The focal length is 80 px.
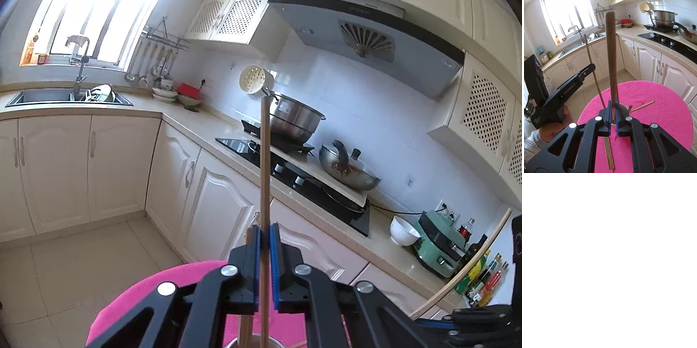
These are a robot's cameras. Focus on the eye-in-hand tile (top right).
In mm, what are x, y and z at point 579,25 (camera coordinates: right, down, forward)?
(-628, -1191, 1185)

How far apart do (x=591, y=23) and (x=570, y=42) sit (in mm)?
576

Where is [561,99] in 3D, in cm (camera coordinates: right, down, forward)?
(-6.6, 1.8, 9.5)

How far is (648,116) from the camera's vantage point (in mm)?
299

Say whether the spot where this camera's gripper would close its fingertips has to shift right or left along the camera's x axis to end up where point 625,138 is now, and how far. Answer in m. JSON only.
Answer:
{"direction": "right", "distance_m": 0.049}

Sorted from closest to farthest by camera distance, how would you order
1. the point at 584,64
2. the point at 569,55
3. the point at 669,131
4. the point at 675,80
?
the point at 669,131, the point at 675,80, the point at 569,55, the point at 584,64

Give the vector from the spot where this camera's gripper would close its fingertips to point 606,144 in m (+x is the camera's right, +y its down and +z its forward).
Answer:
(-0.022, 0.204, 0.137)

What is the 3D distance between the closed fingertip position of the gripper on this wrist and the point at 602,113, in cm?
4.3

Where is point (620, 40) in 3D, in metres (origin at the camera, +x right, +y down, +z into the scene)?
(0.137, -0.670, 1.050)

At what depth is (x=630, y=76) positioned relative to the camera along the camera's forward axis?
1403 mm

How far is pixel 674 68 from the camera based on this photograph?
43.5cm

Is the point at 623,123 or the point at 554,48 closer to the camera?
the point at 623,123

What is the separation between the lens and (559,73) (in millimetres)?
1044

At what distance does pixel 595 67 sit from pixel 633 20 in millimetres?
1647

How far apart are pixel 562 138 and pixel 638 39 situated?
2.769 feet

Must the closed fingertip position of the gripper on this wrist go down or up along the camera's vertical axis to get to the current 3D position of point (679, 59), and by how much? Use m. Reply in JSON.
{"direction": "up", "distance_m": 0.190}

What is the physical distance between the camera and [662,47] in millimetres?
469

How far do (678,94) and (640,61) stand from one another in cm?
57.2

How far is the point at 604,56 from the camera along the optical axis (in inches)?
46.09

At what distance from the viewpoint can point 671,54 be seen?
15.50 inches

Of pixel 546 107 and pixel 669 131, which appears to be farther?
pixel 669 131

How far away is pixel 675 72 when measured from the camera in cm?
44.0

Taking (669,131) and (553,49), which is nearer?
(669,131)

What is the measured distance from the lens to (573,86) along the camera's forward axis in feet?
0.37

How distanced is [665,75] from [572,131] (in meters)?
0.73

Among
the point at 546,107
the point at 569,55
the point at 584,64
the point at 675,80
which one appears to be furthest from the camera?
the point at 584,64

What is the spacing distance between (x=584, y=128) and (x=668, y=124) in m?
0.33
